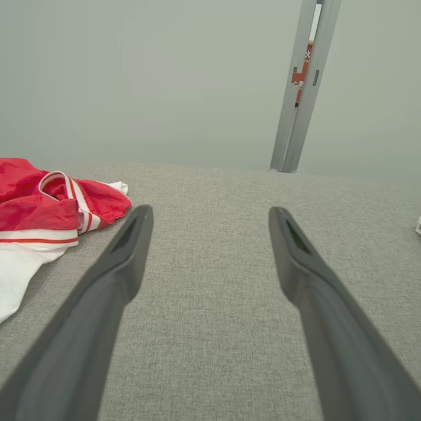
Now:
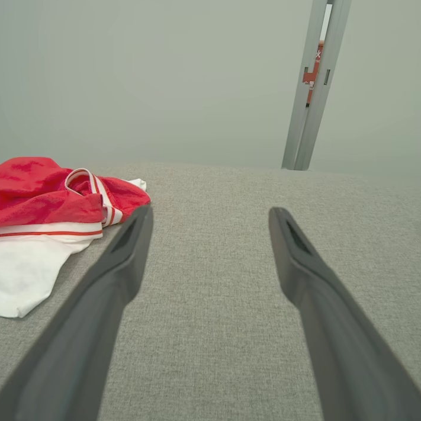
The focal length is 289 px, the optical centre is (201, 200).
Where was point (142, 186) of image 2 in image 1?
[124, 189]
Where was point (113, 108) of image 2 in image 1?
[98, 105]
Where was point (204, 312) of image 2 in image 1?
[184, 328]
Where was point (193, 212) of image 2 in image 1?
[177, 218]
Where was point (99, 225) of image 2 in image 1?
[74, 232]
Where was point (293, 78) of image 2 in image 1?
[282, 78]
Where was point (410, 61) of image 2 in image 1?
[398, 63]
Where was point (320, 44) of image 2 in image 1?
[310, 44]
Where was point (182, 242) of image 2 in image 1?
[163, 250]
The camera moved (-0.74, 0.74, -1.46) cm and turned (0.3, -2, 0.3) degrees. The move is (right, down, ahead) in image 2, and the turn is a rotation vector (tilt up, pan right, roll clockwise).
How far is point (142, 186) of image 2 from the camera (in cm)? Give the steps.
In image 1: (124, 189)
Lens distortion: small
Corrected for the turn = (124, 189) rotated by (-0.3, 2, -0.3) degrees = (135, 191)
Shift in x = 135 - 142 = -7 px, too small to triangulate
Estimated depth: about 38.5 cm
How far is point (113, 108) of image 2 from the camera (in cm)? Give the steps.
In image 1: (98, 105)
Lens distortion: small
Corrected for the turn = (98, 105) rotated by (-0.3, 2, -0.3) degrees = (109, 108)
Shift in x = 109 - 113 = -4 px, too small to triangulate
Estimated depth: about 73.4 cm
